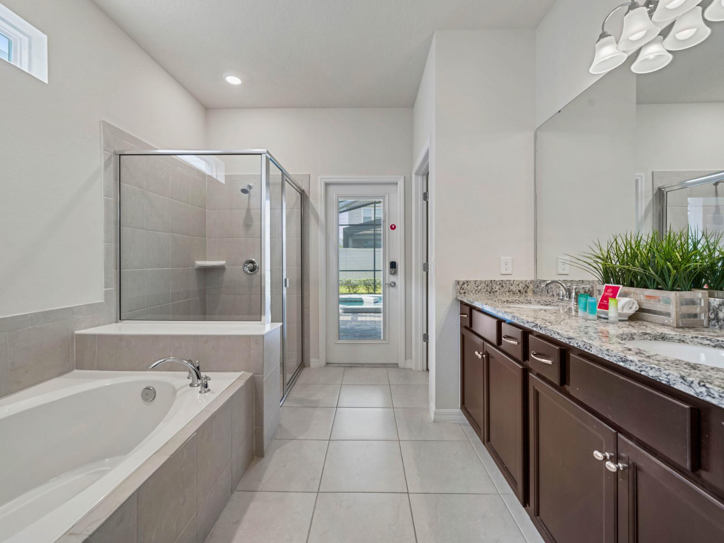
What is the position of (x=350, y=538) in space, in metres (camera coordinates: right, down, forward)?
(-0.04, 1.07, 1.28)

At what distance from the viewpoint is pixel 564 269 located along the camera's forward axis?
6.14 feet

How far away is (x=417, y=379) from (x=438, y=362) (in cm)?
86

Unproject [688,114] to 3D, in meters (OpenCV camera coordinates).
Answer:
(1.19, -0.57, 1.17)

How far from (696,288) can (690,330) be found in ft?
0.67

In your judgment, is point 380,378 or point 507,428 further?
point 380,378

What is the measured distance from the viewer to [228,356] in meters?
1.77

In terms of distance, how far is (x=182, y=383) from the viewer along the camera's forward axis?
1604 millimetres

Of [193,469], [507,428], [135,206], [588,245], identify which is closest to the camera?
[193,469]

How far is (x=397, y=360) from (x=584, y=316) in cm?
221

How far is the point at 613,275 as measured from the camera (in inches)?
58.4

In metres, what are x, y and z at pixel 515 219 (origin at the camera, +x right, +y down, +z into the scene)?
(1.02, -0.35, 2.14)

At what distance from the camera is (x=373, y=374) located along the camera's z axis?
10.2 ft

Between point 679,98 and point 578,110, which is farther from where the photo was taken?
point 578,110

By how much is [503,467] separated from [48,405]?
6.67ft

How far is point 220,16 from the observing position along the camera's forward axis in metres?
2.00

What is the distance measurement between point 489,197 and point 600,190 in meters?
0.63

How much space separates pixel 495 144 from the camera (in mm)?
2133

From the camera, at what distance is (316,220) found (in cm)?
322

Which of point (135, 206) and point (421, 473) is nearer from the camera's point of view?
point (421, 473)

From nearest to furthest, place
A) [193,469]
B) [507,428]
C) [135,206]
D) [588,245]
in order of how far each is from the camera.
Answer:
[193,469], [507,428], [588,245], [135,206]

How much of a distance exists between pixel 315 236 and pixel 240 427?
1.98 m

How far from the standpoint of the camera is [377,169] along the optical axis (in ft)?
10.5
